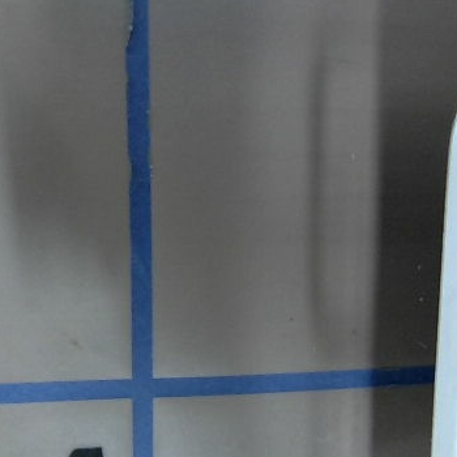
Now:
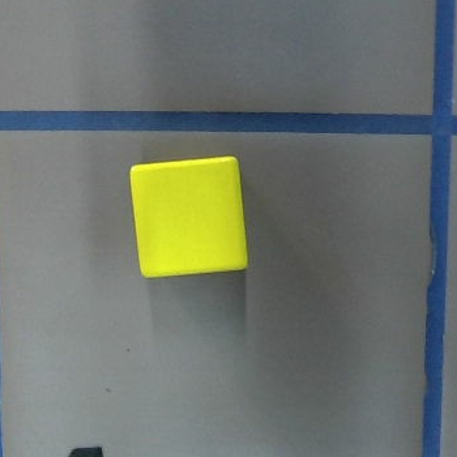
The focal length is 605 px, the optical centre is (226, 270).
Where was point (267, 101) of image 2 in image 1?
out of view
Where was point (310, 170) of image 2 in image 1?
out of view
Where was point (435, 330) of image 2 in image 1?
[139, 104]
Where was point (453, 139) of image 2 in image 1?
out of view
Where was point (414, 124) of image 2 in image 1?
out of view
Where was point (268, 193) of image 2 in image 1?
out of view
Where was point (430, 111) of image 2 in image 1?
out of view
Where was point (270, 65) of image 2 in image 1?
out of view
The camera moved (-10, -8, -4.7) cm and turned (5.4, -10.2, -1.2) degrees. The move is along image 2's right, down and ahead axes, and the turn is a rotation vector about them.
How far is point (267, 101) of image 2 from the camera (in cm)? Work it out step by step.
Match in image 1: out of view, so can't triangulate
Depth by eye ≈ 31.3 cm
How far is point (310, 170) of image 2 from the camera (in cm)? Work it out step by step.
Match in image 1: out of view, so can't triangulate
Depth by eye ≈ 31.6 cm
